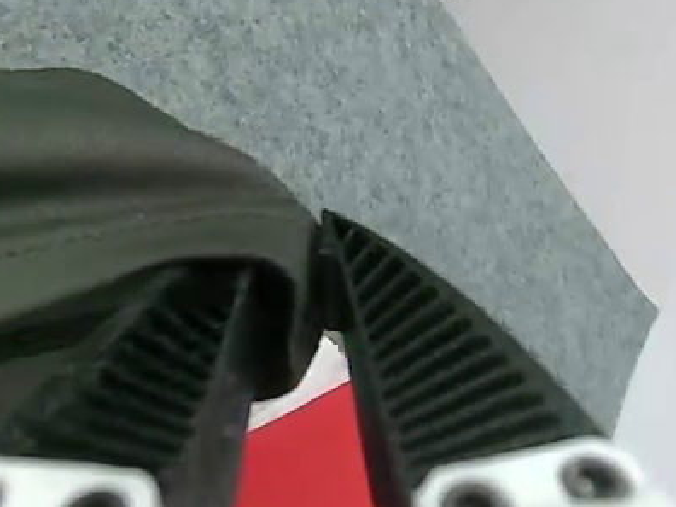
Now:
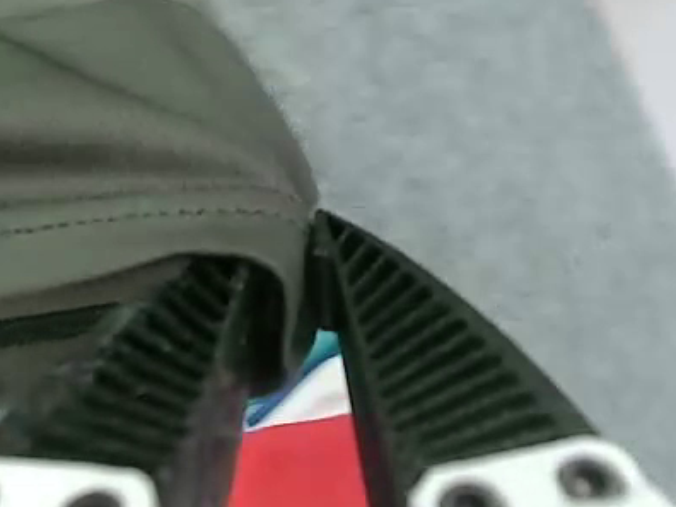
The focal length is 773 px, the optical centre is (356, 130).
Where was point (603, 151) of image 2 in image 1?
[469, 141]
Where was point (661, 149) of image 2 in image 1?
[525, 132]
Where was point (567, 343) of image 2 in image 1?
hidden
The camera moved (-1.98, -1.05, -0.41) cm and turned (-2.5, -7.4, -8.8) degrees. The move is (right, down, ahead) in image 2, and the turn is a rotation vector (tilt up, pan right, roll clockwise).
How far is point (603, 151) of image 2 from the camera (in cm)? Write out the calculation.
Match in image 1: (469, 141)
Lens distortion: small
Corrected for the turn = (469, 141) rotated by (2.5, 7.4, 8.8) degrees = (573, 133)
Shift in x = 573 - 603 = -30 px
Pixels from centre = 573 - 356 = 217 px
Depth = (focal length * move right - pixels from centre * move ahead) / shift = (773 * (-1.98) - 217 * (-0.41)) / (-30) = (-1530.54 - (-88.97)) / (-30) = -1441.57 / (-30) = 48.1 cm
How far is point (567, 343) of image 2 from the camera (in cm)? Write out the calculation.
Match in image 1: hidden, so can't triangulate
Depth: about 45.9 cm
